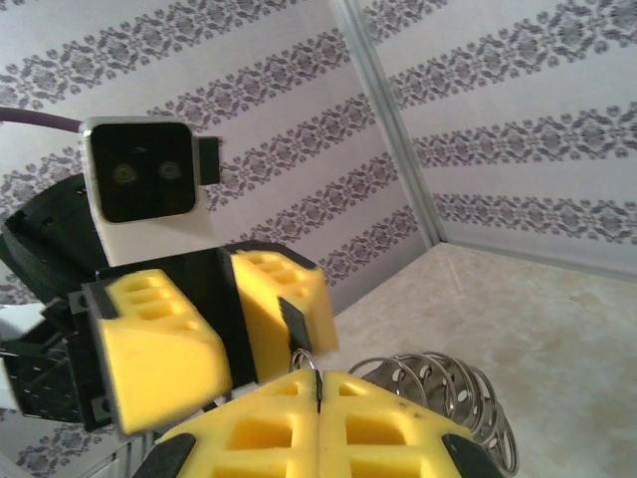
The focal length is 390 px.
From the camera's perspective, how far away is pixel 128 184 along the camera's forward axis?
166mm

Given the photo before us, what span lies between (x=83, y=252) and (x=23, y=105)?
543 millimetres

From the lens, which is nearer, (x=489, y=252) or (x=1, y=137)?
(x=1, y=137)

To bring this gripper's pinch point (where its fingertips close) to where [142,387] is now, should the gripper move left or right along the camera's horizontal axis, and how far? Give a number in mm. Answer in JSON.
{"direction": "left", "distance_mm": 49}

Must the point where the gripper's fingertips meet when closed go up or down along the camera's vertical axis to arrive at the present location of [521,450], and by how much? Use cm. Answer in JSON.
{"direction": "down", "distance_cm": 18.1}

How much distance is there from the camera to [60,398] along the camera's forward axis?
0.244 m

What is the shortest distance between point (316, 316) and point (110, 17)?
715 mm

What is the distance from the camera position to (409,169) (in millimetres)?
873

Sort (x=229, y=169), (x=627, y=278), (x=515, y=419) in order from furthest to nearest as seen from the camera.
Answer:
(x=229, y=169) > (x=627, y=278) > (x=515, y=419)

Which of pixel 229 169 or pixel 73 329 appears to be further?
pixel 229 169

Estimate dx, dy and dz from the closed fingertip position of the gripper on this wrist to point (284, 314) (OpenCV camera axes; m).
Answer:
(-0.013, -0.011, 0.042)

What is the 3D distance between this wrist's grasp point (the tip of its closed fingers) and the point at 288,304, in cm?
4.1

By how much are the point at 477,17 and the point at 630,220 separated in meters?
0.359

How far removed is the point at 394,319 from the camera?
709 millimetres

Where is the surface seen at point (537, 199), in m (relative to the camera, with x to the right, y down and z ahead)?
(0.363, -0.072, 0.644)

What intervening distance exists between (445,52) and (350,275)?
1.546 feet

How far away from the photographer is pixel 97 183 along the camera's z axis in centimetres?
15.9

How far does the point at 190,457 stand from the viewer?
58 millimetres

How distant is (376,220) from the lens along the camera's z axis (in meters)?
0.881

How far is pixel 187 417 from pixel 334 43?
2.660 feet

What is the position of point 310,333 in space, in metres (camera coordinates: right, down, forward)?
(-0.003, 0.028, 0.122)

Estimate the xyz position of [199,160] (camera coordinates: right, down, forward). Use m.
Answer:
(-0.055, -0.038, 0.181)

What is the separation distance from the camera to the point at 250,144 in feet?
2.443

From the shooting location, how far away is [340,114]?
0.808m

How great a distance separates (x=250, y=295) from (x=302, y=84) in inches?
27.24

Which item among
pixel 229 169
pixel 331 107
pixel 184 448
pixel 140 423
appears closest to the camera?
pixel 184 448
